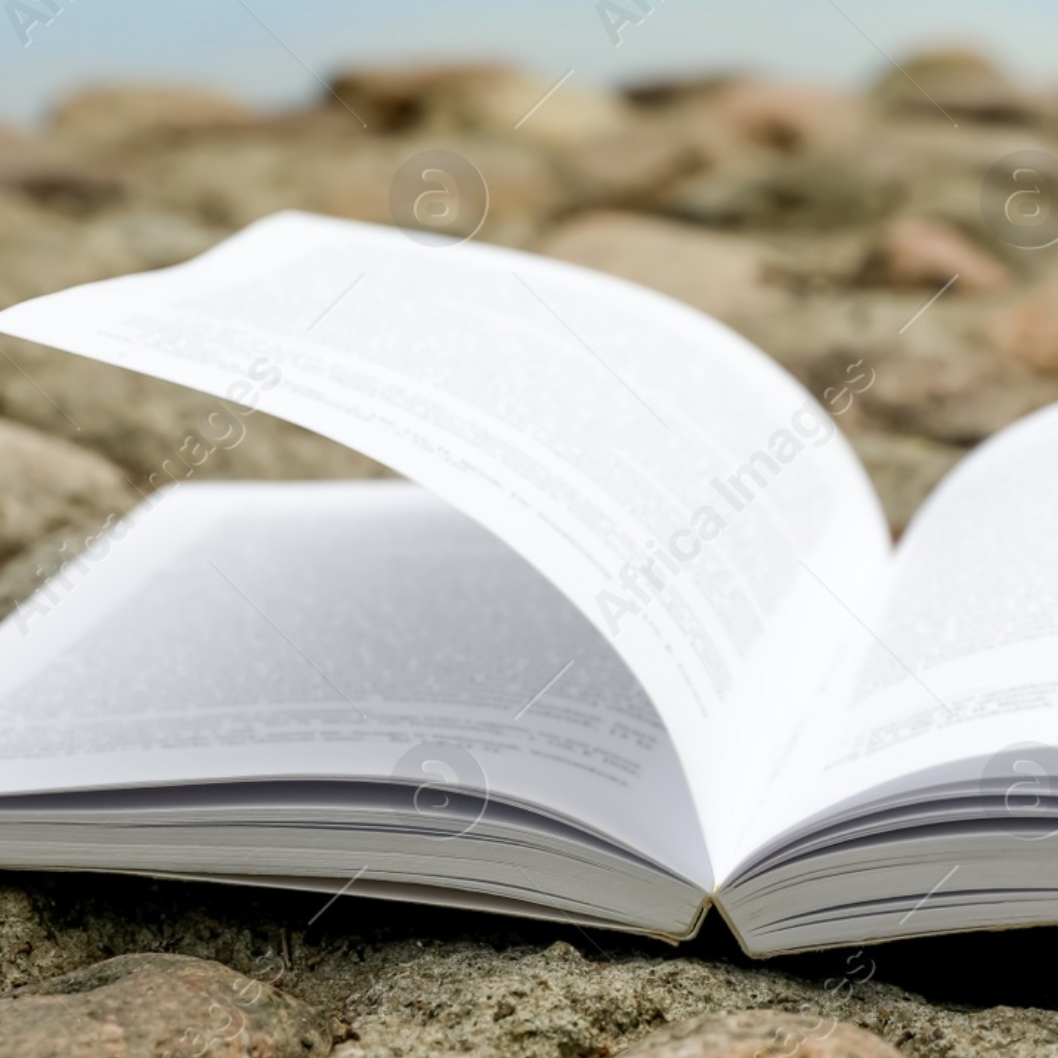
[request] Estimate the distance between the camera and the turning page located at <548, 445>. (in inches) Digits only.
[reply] 13.2
